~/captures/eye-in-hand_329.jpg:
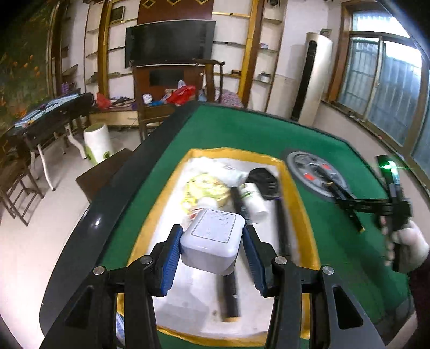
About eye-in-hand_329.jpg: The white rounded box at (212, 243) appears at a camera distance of 4 in.
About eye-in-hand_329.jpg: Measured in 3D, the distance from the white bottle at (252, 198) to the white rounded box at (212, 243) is 6 in.
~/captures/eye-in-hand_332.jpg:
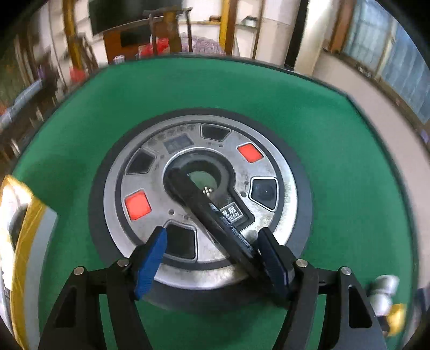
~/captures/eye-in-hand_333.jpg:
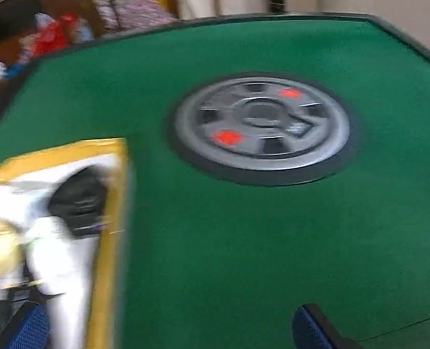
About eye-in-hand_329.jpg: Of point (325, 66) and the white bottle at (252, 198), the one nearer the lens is the white bottle at (252, 198).
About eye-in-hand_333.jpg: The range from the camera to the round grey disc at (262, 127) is 13 in.
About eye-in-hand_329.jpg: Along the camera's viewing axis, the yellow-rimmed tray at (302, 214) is 8 in out.
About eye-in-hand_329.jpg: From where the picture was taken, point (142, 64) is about 66 in away.
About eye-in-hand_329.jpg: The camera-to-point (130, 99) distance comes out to 80 in.
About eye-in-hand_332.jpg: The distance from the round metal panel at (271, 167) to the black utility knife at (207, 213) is 3 in.
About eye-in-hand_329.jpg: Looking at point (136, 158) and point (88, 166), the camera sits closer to point (136, 158).
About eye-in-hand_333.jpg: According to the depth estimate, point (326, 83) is 16 in from the camera.
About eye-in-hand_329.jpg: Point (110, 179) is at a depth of 10 in.
